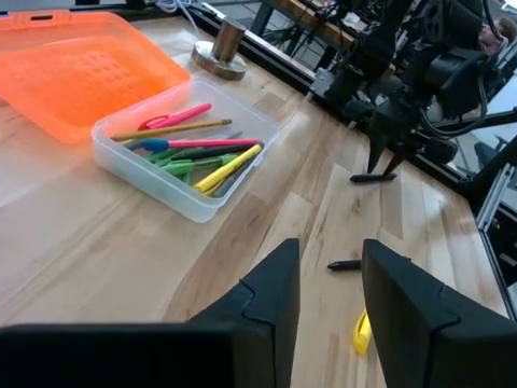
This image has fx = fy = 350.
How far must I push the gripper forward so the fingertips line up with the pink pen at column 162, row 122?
30 cm
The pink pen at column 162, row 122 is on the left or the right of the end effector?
left
